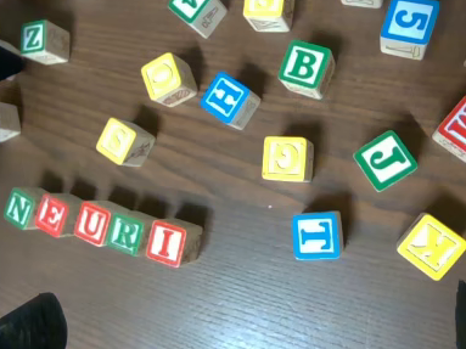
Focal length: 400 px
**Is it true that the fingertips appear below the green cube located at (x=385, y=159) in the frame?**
yes

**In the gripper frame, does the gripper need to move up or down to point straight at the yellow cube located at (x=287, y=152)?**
down

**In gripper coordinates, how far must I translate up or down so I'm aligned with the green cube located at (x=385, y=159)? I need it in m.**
0.03 m down

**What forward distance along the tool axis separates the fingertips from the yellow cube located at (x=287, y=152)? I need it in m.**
0.18 m

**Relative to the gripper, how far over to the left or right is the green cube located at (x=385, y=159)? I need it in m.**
0.09 m right

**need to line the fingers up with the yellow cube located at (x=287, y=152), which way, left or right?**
right

